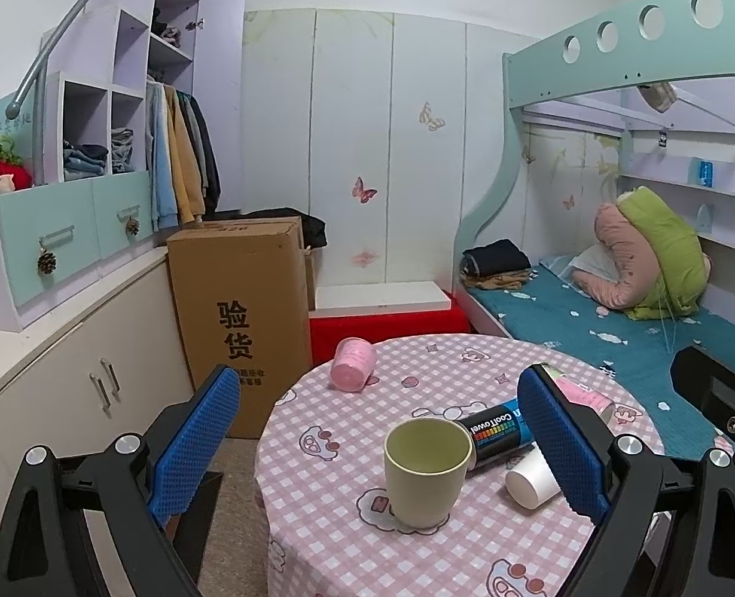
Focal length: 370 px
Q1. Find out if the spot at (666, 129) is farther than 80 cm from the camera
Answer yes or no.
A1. Yes.

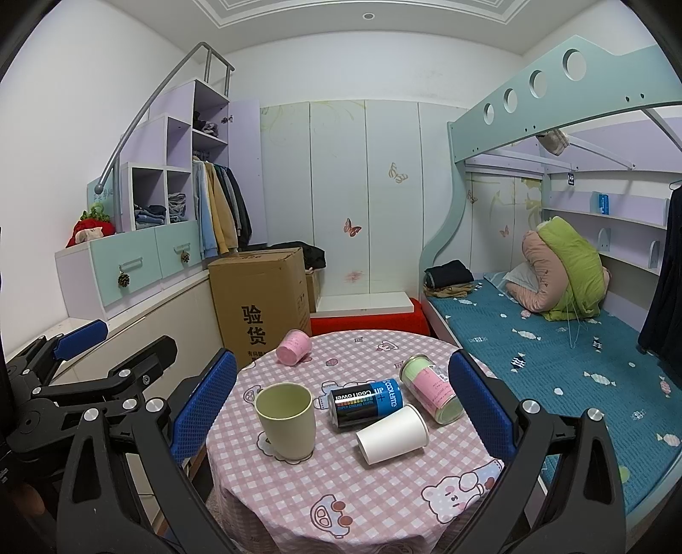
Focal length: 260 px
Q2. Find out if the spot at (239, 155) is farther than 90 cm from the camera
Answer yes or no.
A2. Yes.

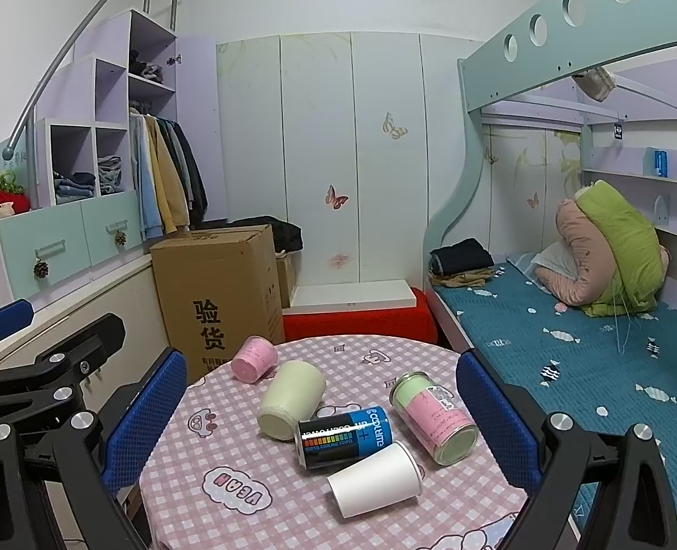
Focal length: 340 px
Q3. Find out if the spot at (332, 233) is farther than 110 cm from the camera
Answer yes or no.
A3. Yes.

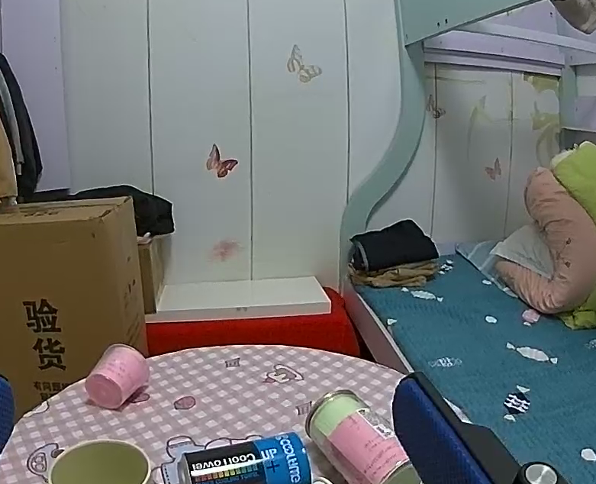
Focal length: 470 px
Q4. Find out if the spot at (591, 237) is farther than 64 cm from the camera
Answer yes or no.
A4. Yes.

